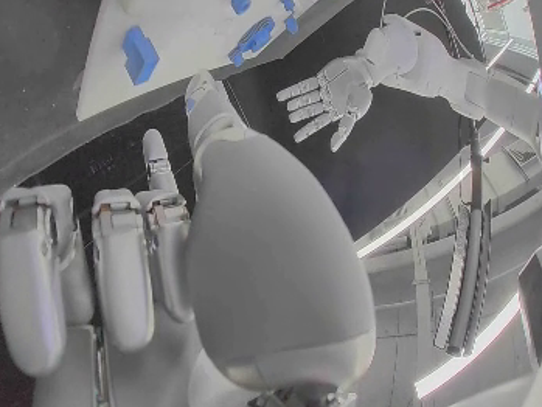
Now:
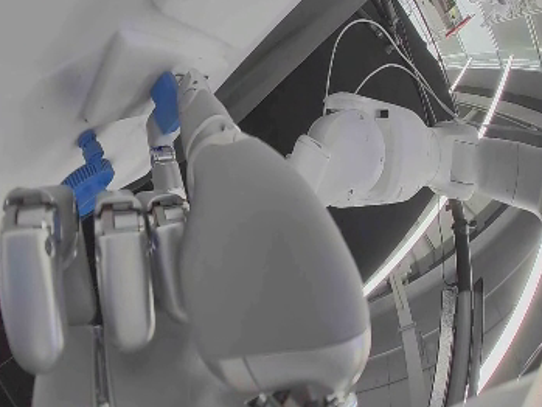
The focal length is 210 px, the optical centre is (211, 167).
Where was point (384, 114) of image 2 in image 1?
[418, 34]
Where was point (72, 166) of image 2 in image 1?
[266, 13]
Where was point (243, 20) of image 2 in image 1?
out of view
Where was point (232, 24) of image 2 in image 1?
out of view
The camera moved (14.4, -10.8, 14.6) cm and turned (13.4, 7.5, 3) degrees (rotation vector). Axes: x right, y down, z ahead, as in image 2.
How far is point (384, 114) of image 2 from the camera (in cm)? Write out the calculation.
Same point in image 1: (418, 34)
Lens distortion: too large to triangulate
Estimated depth ≈ 21.5 cm
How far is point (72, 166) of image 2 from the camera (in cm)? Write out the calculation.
Same point in image 1: (266, 13)
Lens distortion: too large to triangulate
Estimated depth ≈ 14.6 cm
